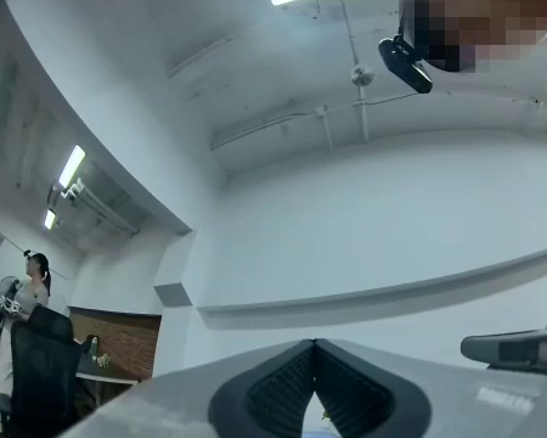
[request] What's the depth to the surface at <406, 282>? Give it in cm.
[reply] 77.2
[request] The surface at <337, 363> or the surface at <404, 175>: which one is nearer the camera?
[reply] surface at <337, 363>
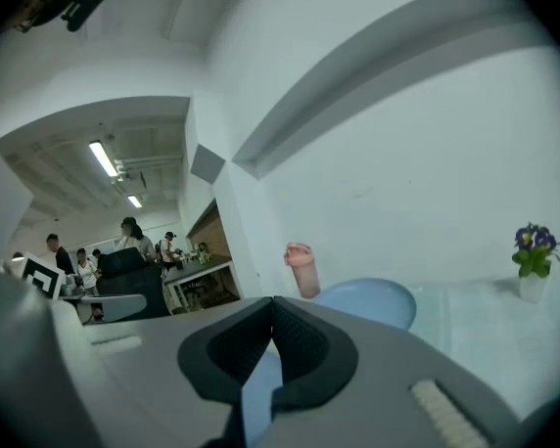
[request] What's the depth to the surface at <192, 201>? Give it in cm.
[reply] 223.7
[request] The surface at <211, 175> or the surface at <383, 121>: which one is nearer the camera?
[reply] surface at <383, 121>
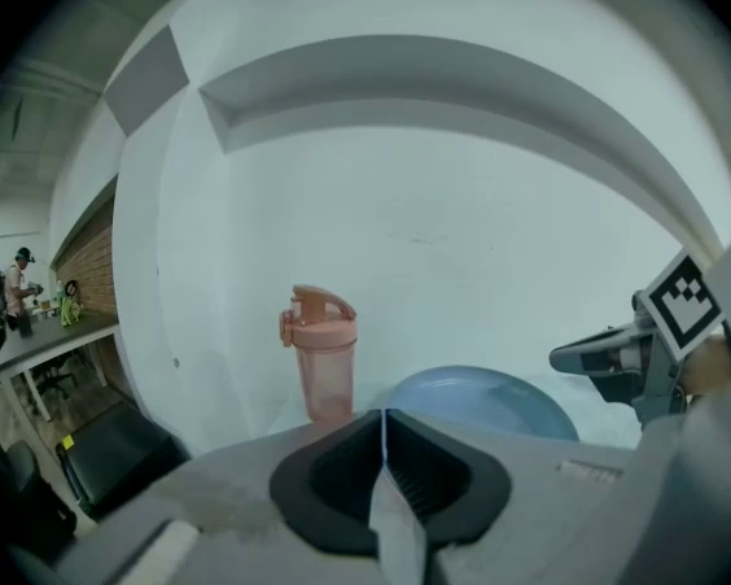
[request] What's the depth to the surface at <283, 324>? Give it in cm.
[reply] 21.3
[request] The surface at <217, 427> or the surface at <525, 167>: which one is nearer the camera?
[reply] surface at <525, 167>
